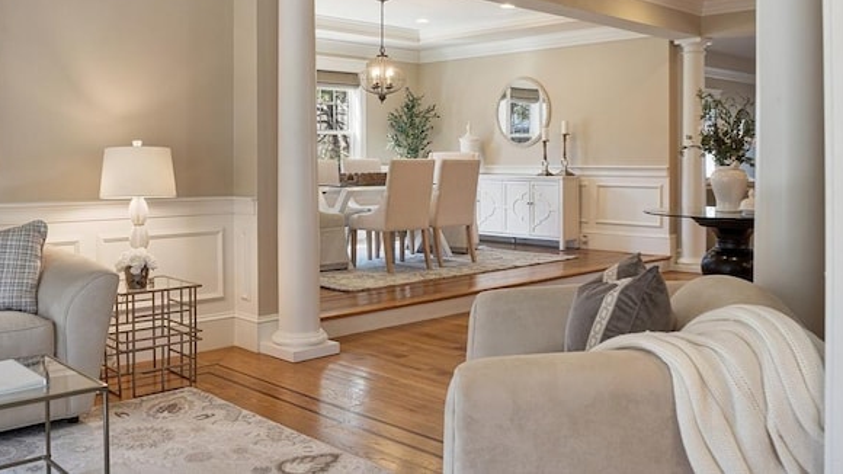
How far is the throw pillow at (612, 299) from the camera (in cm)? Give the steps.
Endpoints: (565, 328), (671, 303)
Actual span ≈ 26.4 cm
Apparent span = √((671 - 565)² + (328 - 303)²) = 109 px
Focal length ≈ 800 px
Depth = focal length · actual span / apparent span = 800 · 26.4 / 109 = 193.8 cm
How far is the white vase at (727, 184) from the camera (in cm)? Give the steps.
Endpoints: (733, 163), (732, 211)
Actual span ≈ 30.6 cm
Apparent span = √((733 - 732)² + (211 - 163)²) = 48 px
Depth = focal length · actual span / apparent span = 800 · 30.6 / 48 = 510.0 cm
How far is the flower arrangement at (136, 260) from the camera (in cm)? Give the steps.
Endpoints: (115, 264), (157, 264)
Actual span ≈ 20.7 cm
Apparent span = 157 - 115 = 42 px
Depth = focal length · actual span / apparent span = 800 · 20.7 / 42 = 394.3 cm
